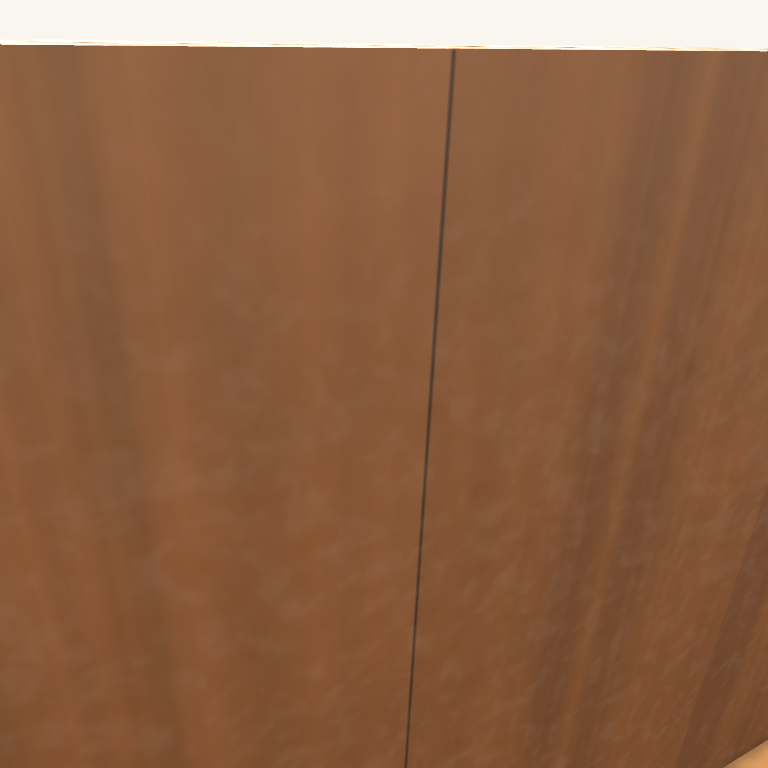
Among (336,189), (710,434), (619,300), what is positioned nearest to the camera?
(336,189)

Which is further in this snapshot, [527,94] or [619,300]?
[619,300]

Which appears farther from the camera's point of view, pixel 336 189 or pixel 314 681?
pixel 314 681

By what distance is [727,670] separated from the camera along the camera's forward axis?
1.927 meters

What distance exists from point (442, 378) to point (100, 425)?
451mm

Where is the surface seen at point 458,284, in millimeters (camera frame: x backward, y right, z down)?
(-956, 98, -131)

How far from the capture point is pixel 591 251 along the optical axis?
3.432 feet

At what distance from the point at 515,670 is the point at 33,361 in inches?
42.95

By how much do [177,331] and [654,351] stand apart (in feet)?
2.608

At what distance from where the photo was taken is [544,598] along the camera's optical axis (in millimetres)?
1366

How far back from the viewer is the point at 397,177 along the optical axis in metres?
0.847

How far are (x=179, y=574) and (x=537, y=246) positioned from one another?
2.118ft

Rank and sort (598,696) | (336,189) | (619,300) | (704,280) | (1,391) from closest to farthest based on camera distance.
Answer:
(1,391) → (336,189) → (619,300) → (704,280) → (598,696)

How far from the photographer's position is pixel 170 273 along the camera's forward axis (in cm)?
76.7

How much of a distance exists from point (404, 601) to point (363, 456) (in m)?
0.311

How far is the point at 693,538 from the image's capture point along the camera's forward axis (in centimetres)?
154.1

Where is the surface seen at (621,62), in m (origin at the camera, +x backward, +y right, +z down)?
(-0.931, 0.305, -0.412)

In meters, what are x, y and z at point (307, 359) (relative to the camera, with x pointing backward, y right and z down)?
(-0.893, -0.094, -0.030)

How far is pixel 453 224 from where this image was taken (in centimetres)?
91.2

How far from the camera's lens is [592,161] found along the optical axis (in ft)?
3.205

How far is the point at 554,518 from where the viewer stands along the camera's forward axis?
4.182ft

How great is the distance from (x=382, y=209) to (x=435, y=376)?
0.840ft

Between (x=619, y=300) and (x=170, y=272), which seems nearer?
(x=170, y=272)
